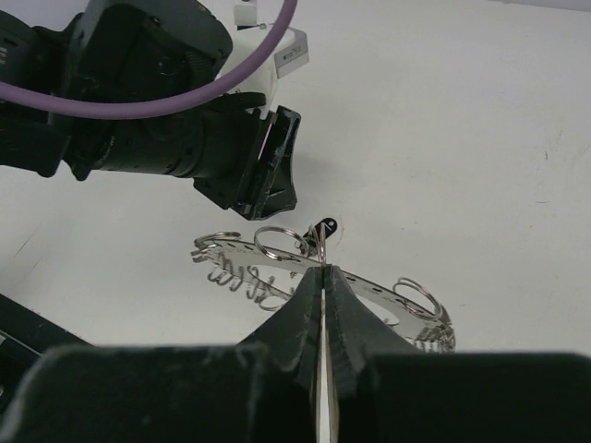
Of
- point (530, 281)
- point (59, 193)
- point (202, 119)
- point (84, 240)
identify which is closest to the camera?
point (202, 119)

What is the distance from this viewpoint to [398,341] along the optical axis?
0.079 metres

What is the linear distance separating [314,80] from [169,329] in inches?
15.96

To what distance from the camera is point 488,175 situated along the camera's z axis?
46.5 cm

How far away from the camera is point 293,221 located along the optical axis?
0.493 meters

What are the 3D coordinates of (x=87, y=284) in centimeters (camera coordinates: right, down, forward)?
(-25.8, 7.9, 51.5)

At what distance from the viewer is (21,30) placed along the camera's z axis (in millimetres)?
236

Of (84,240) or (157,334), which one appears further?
(84,240)

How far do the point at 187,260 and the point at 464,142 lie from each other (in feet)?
1.242

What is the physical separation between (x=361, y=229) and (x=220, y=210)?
7.31 inches

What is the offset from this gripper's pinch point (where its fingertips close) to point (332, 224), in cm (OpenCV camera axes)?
(3.5, -1.5, 32.8)

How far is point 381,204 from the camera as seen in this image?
47.8 centimetres

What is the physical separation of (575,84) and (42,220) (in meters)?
0.758

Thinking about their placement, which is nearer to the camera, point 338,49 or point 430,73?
point 430,73

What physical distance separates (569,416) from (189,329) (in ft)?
1.508

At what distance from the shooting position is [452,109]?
1.726 ft

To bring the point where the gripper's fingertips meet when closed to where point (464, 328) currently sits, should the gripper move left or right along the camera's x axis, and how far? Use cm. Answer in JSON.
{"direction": "right", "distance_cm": 16.1}

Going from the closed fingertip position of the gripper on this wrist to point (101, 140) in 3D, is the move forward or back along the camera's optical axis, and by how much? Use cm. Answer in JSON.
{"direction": "forward", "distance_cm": 10.1}

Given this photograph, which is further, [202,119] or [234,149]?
[234,149]

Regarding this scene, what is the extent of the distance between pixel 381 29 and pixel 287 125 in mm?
412

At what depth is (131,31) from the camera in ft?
0.700

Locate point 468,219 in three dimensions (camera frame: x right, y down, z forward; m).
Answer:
(0.200, -0.003, 0.444)

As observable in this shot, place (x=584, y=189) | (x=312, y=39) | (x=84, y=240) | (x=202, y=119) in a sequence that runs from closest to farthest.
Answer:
(x=202, y=119)
(x=584, y=189)
(x=84, y=240)
(x=312, y=39)

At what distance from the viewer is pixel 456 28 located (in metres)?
0.601

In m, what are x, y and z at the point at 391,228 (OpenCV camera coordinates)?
(0.112, 0.008, 0.460)

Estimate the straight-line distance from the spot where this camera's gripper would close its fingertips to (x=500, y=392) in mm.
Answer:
119

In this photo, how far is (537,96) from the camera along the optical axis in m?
0.506
